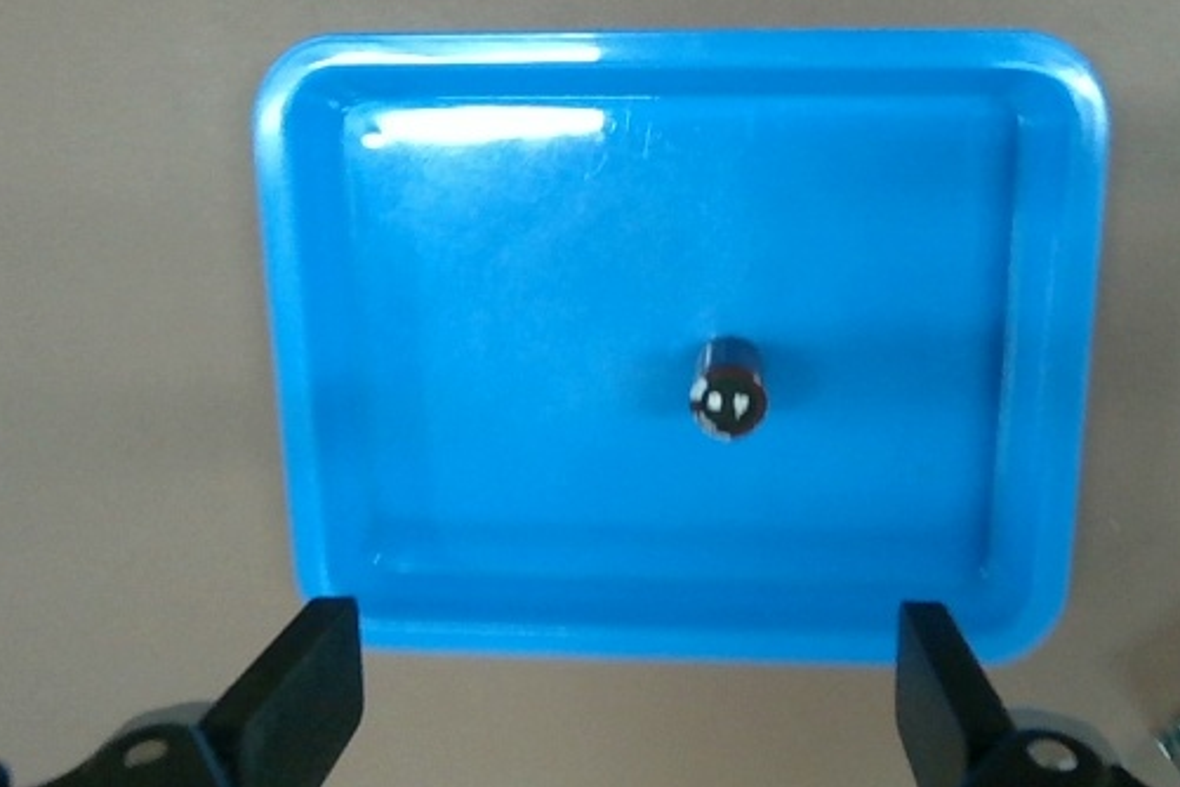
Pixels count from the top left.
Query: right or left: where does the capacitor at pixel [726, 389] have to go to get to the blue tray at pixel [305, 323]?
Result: Left.
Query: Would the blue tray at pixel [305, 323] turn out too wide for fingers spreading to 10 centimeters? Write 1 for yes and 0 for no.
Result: 1
